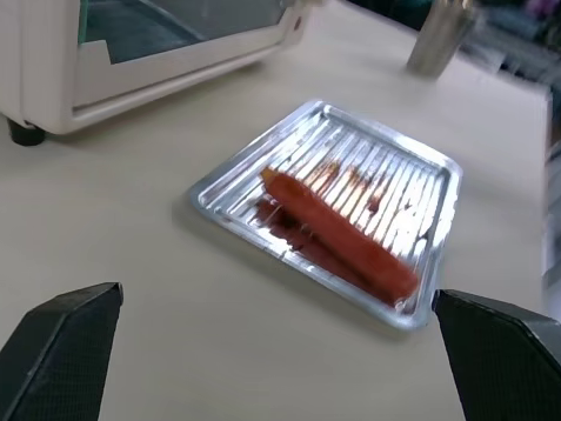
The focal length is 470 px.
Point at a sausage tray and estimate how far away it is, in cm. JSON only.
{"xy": [383, 179], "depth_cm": 36.0}
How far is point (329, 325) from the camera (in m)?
0.233
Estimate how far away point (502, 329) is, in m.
0.076
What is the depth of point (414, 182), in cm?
37.0
